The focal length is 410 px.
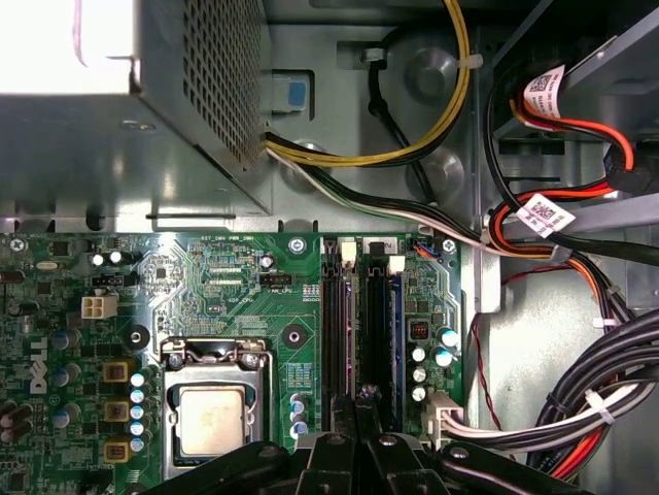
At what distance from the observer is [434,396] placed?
18.4 centimetres

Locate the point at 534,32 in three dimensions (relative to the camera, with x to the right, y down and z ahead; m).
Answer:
(0.084, -0.089, 0.164)

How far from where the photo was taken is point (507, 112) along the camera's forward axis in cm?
18.1

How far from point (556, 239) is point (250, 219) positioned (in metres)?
0.13

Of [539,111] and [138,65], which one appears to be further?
[539,111]

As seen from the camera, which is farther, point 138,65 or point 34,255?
point 34,255

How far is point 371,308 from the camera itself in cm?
18.7

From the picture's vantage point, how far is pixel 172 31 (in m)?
0.07

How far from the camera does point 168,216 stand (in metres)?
0.20

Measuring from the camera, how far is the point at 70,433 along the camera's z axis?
19.1cm

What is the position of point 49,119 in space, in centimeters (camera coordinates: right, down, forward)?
(-4.5, -2.1, 6.4)

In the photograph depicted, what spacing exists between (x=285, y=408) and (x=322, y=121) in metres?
0.14

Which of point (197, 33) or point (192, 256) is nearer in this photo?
point (197, 33)

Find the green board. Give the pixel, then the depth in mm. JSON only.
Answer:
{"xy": [238, 299], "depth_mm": 195}

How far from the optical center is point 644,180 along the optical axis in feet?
0.40

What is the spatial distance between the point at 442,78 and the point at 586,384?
156 mm

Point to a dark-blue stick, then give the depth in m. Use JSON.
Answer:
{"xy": [397, 340], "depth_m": 0.176}

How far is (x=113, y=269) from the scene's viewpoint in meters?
0.19

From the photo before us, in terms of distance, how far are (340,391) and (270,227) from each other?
85 mm
